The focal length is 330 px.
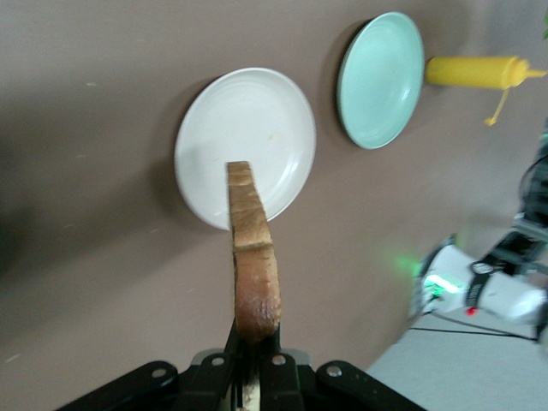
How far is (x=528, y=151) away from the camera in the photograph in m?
1.20

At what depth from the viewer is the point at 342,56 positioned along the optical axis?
0.48m

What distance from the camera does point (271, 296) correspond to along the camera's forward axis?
0.12 meters

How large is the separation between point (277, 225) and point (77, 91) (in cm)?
31.5

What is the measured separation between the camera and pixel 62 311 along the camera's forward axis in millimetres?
357

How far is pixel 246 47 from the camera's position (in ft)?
1.27

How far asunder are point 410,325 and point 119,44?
3.488 feet

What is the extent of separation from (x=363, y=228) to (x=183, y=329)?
39.3cm

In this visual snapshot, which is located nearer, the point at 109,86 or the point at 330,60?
the point at 109,86

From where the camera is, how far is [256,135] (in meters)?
0.43

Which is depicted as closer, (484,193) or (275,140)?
(275,140)

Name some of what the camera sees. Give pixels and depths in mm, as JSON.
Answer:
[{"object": "beige plate", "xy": [258, 128], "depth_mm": 428}, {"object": "slice", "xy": [253, 260], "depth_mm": 133}]

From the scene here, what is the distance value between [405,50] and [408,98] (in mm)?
82

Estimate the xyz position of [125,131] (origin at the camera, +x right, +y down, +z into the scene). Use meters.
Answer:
(-0.154, -0.079, 0.337)

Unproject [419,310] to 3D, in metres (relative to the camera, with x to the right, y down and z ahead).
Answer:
(0.441, 0.312, 1.016)

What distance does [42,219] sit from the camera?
31.7cm

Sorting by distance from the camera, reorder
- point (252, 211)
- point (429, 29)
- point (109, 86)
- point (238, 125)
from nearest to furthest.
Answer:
point (252, 211)
point (109, 86)
point (238, 125)
point (429, 29)

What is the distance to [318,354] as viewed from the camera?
2.410 ft
